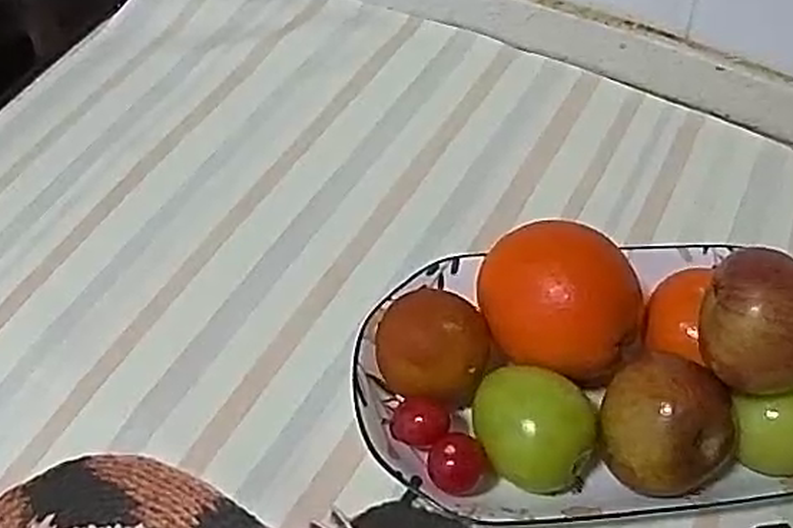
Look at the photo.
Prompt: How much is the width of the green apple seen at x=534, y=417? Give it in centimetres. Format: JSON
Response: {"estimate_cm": 5.8}

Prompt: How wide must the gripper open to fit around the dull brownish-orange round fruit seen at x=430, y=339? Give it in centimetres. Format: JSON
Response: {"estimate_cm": 5.5}

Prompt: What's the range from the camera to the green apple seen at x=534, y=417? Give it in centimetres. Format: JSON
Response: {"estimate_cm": 37.8}

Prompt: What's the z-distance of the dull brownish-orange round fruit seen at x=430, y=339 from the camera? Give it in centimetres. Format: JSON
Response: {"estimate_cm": 40.0}

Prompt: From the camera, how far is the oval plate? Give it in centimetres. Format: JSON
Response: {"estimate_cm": 38.8}

